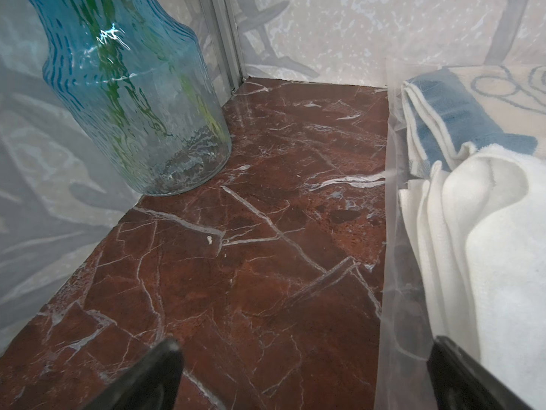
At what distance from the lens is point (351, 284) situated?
0.181 meters

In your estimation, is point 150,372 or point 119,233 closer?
point 150,372

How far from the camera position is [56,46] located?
0.677 ft

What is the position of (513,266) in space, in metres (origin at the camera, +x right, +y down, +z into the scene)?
(0.137, 0.033, 0.126)

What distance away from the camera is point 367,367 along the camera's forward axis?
147 millimetres

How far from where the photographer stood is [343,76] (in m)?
0.397

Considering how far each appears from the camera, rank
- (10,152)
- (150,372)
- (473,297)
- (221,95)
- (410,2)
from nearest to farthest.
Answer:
(150,372) → (473,297) → (10,152) → (410,2) → (221,95)

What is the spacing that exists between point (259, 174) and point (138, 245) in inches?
5.01

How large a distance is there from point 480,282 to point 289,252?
0.130 m

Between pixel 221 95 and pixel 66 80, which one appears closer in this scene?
pixel 66 80

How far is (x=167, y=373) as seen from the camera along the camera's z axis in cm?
9.2

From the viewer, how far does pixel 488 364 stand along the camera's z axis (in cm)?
10.4

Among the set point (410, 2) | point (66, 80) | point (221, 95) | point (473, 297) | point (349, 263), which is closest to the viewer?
point (473, 297)

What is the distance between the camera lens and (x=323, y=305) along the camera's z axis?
0.575 ft

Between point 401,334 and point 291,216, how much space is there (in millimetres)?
123

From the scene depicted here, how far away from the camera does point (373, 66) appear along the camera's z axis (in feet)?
1.215

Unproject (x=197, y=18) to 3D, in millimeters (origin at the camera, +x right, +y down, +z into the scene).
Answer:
(-105, -248, 377)

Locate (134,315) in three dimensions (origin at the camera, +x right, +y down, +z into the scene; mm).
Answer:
(-100, 76, 197)

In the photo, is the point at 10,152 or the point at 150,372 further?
the point at 10,152

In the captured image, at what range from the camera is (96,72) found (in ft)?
0.693

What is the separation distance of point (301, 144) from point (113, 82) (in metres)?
0.179

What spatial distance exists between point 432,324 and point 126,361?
0.652ft

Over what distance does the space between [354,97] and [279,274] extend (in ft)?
0.869
